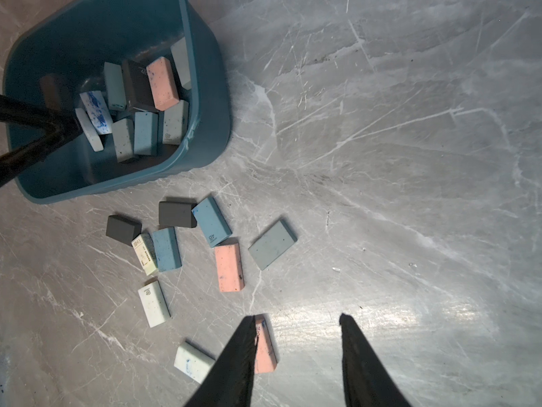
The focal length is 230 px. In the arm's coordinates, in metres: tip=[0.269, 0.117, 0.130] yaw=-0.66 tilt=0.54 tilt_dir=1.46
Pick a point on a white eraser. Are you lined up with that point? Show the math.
White eraser: at (150, 294)
Where the gripper would land: (339, 257)
Offset right in the picture ≈ -0.216 m
Offset up in the picture ≈ -0.055 m
Picture right, in the arm's axes = (cos(yaw), sin(yaw)) = (cos(-0.66), sin(-0.66)) = (0.790, -0.613)
Picture up, in the arm's axes = (-sin(yaw), cos(yaw)) = (0.613, 0.790)
Move = offset right * picture right + offset up * picture up = -0.216 * (0.790, -0.613) + (-0.055) * (0.613, 0.790) = (-0.204, 0.089) m
New position = tip + move = (0.269, 0.117) + (-0.204, 0.089) = (0.065, 0.206) m
Distance to move = sqrt((-0.204)^2 + 0.089^2) = 0.223 m
Lined up (within 0.02 m)? 0.223 >= 0.02, so no
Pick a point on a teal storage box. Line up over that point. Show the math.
Teal storage box: at (99, 31)
Where the gripper would land: (339, 257)
Offset right in the picture ≈ -0.241 m
Offset up in the picture ≈ 0.210 m
Picture right, in the arm's axes = (cos(yaw), sin(yaw)) = (cos(-0.66), sin(-0.66)) = (0.790, -0.613)
Picture up, in the arm's axes = (-sin(yaw), cos(yaw)) = (0.613, 0.790)
Move = offset right * picture right + offset up * picture up = -0.241 * (0.790, -0.613) + 0.210 * (0.613, 0.790) = (-0.062, 0.314) m
New position = tip + move = (0.269, 0.117) + (-0.062, 0.314) = (0.207, 0.431) m
Distance to move = sqrt((-0.062)^2 + 0.314^2) = 0.320 m
Lined up already (within 0.02 m)? 0.320 >= 0.02, so no
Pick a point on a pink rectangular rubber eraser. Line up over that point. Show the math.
Pink rectangular rubber eraser: at (160, 70)
Where the gripper would land: (339, 257)
Offset right in the picture ≈ -0.180 m
Offset up in the picture ≈ 0.172 m
Picture right, in the arm's axes = (cos(yaw), sin(yaw)) = (cos(-0.66), sin(-0.66)) = (0.790, -0.613)
Picture up, in the arm's axes = (-sin(yaw), cos(yaw)) = (0.613, 0.790)
Move = offset right * picture right + offset up * picture up = -0.180 * (0.790, -0.613) + 0.172 * (0.613, 0.790) = (-0.037, 0.246) m
New position = tip + move = (0.269, 0.117) + (-0.037, 0.246) = (0.232, 0.363) m
Distance to move = sqrt((-0.037)^2 + 0.246^2) = 0.249 m
Lined up already (within 0.02 m)? 0.249 >= 0.02, so no
